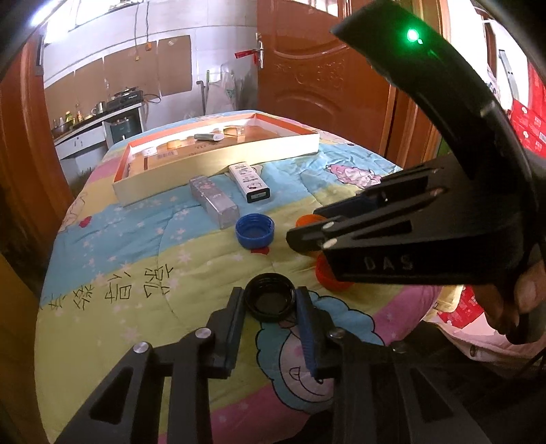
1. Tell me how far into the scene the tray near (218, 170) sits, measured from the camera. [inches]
9.9
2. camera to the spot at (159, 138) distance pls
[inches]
14.1
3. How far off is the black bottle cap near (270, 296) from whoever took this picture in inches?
4.9
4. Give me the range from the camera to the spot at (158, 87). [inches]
55.6
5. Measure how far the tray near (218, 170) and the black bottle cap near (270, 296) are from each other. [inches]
7.4
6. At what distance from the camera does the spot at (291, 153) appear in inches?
11.4
